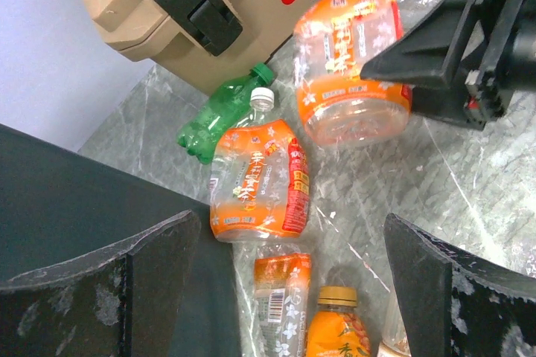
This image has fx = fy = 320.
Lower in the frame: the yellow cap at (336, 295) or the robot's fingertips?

The yellow cap at (336, 295) is lower in the frame.

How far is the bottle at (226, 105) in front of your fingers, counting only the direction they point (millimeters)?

The bottle at (226, 105): 266 millimeters.

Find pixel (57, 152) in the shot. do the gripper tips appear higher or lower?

In the shot, the gripper tips appear lower than pixel (57, 152).

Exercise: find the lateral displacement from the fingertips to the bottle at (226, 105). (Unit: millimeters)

About 99 millimeters to the left.

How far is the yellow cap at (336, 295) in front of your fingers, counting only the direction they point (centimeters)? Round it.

3 centimeters in the pointing direction.

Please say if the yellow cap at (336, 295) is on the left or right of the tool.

Right, no doubt.

